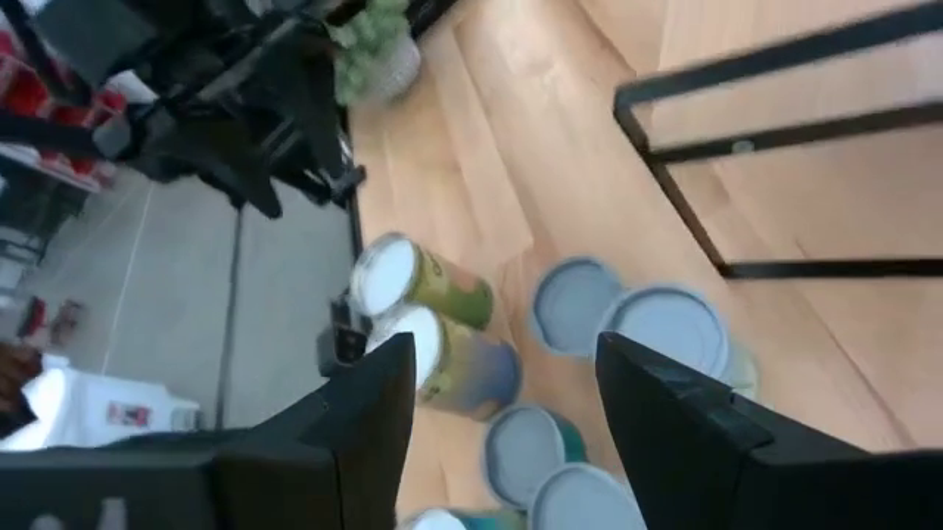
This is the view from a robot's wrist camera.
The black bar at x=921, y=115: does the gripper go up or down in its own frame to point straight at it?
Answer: Up
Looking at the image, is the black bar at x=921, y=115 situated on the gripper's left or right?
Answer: Right
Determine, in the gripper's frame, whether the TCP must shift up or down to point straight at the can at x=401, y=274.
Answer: Down
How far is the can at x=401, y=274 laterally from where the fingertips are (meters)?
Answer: Left: 0.059 meters
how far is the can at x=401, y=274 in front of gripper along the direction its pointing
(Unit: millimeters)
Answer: 224 millimeters
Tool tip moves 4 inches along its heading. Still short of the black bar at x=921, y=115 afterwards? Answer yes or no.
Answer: No
